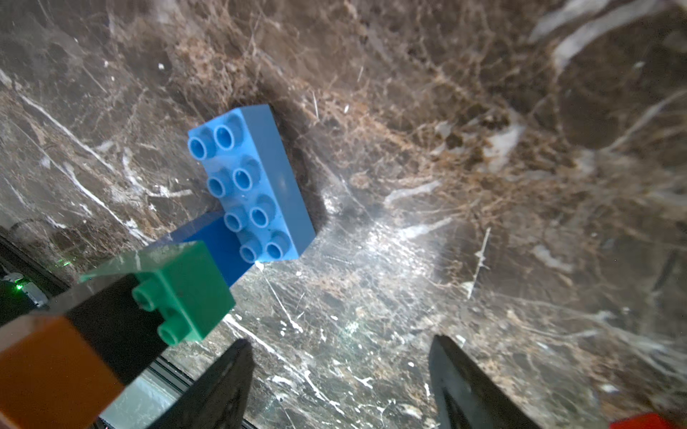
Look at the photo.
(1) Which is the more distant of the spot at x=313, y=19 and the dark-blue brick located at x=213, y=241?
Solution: dark-blue brick located at x=213, y=241
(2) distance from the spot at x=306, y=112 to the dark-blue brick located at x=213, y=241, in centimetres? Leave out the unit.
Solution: 7.1
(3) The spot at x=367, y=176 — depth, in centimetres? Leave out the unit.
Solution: 10.5
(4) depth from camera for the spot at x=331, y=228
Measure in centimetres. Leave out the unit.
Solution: 12.3
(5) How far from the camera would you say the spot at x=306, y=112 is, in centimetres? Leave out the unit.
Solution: 10.3
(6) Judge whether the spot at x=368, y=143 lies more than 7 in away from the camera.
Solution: no
